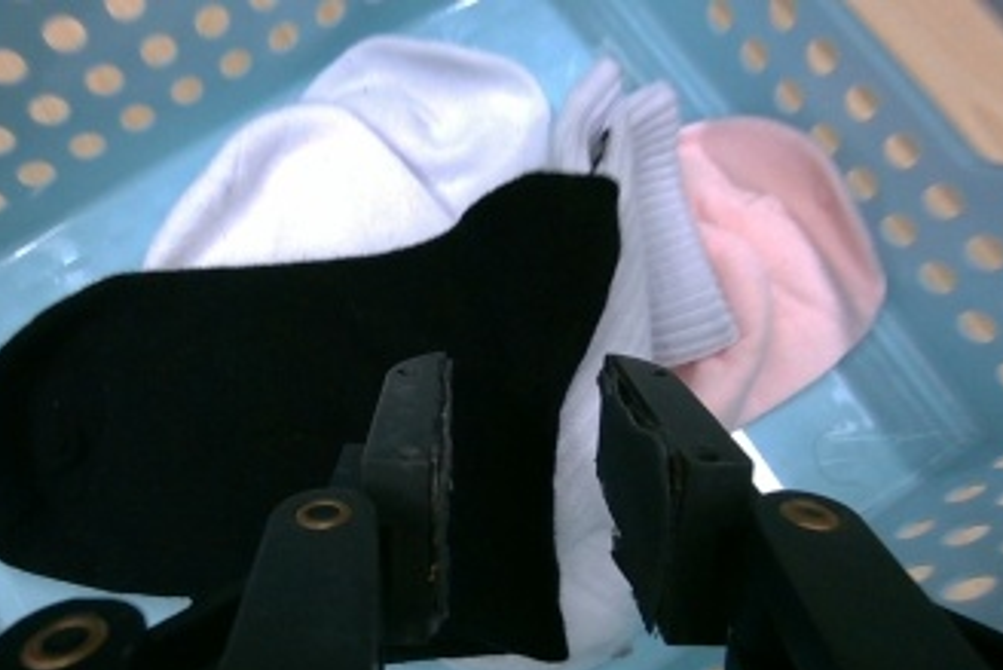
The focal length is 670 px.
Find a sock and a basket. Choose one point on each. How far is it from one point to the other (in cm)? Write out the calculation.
Sock: at (417, 126), depth ≈ 18.3 cm
Basket: at (29, 117), depth ≈ 15.9 cm
Offset in the image plane ≈ 9.2 cm
Depth offset = 18.3 - 15.9 = 2.4 cm
Straight-line distance = sqrt(offset in the image plane^2 + depth offset^2) = sqrt(9.2^2 + 2.4^2) = 9.5 cm
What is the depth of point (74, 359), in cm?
17.3
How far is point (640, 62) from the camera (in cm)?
19.9
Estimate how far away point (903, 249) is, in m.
0.166
